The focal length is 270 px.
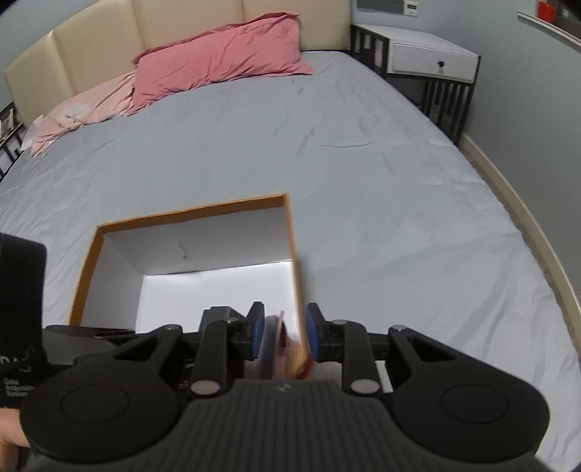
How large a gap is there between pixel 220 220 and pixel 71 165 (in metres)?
0.73

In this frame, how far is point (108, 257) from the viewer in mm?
254

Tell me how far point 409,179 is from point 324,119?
25.0 cm

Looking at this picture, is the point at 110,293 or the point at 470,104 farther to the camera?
the point at 470,104

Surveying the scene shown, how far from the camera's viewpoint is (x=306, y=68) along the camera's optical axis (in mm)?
784

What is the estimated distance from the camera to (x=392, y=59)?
0.78 meters

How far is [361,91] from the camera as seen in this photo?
26.16 inches

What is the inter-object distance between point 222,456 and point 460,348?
12.33 inches

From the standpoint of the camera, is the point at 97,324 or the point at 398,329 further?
the point at 97,324

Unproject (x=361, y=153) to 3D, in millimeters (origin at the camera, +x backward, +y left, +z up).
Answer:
(-474, -139, 172)

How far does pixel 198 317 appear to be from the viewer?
11.76 inches

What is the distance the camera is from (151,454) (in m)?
0.03

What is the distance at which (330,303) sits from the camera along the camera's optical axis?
30.5 centimetres

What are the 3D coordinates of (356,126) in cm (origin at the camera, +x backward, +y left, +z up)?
(-53.6, -14.9, 26.0)

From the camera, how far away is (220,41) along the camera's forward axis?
806 millimetres

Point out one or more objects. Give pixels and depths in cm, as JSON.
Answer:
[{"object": "grey bedsheet", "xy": [363, 182], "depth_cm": 42.6}, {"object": "pink pillow", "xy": [218, 62], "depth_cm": 79.7}]

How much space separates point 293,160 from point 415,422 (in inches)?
18.49

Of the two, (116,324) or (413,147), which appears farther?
(413,147)
